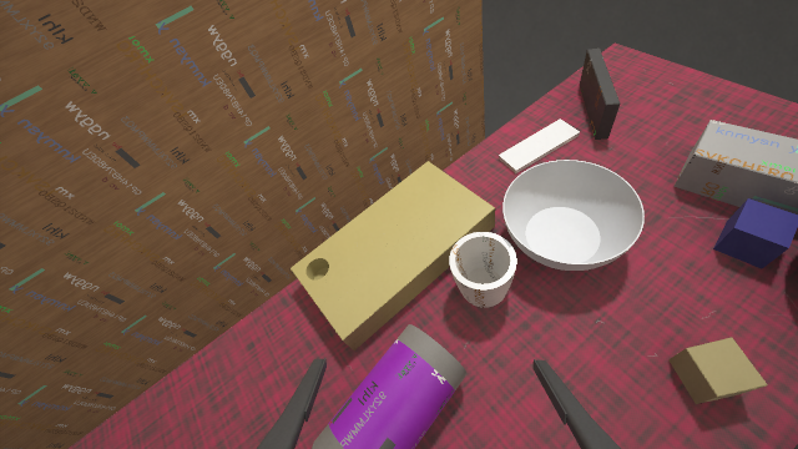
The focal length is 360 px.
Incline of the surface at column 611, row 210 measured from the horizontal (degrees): 58°
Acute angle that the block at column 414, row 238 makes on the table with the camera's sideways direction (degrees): 39°
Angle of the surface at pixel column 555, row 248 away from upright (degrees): 90°
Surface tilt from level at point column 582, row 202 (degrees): 51°
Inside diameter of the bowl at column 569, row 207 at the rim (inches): 4.2 inches
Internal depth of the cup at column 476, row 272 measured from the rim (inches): 1.9 inches
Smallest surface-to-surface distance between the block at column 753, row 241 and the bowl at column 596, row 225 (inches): 2.5 inches
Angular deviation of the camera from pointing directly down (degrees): 36°
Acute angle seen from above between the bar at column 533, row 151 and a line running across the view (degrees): 29°
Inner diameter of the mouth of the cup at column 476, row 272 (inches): 1.7 inches
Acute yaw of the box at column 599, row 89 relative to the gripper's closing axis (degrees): 85°
